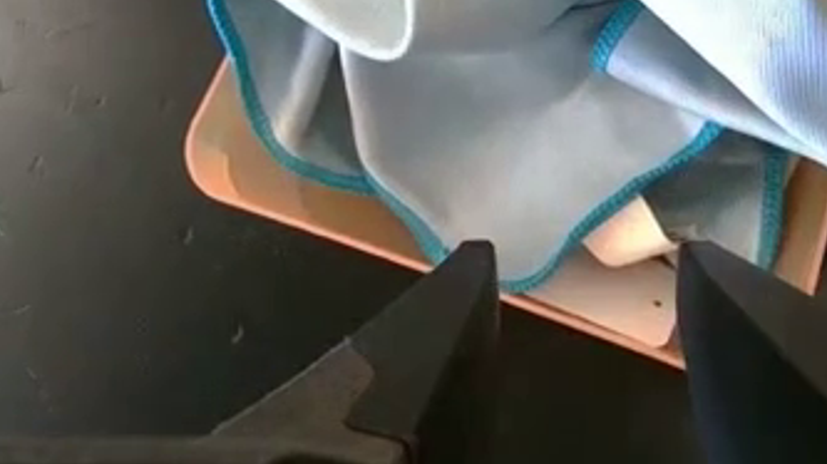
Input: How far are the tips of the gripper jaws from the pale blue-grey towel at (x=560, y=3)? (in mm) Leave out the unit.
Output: 101
